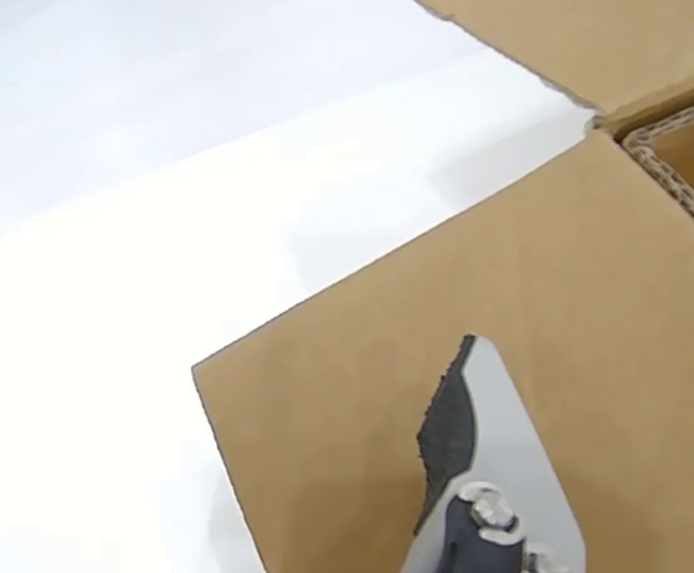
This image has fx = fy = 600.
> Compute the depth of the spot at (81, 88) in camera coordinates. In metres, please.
approximately 1.455 m
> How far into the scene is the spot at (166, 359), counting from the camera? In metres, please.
approximately 0.314 m
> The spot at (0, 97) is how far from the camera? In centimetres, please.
approximately 148.1 cm
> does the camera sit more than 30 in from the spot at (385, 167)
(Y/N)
N
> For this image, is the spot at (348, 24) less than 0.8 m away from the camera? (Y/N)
N
